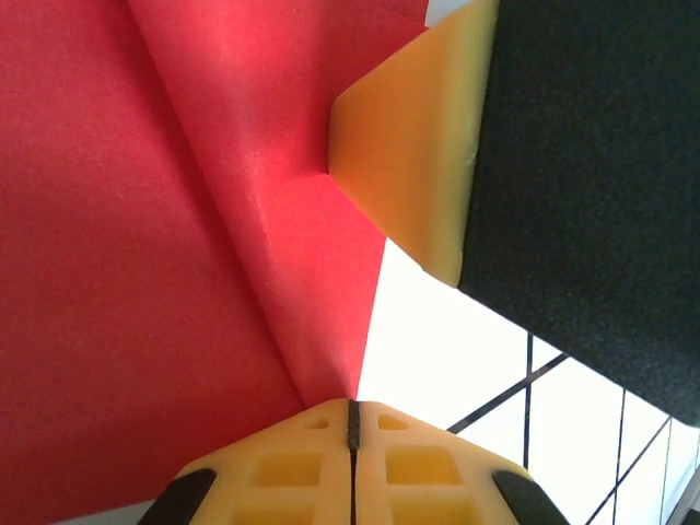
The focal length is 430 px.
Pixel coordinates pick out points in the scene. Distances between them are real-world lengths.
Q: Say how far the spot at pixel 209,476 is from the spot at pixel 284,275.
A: 3.5 cm
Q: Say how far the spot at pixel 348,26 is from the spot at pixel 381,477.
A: 7.8 cm
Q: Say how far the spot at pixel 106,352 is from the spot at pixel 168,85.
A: 4.0 cm
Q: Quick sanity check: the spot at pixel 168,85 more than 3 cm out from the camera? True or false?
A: true
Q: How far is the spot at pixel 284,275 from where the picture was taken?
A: 8.0 cm
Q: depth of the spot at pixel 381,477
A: 6.3 cm
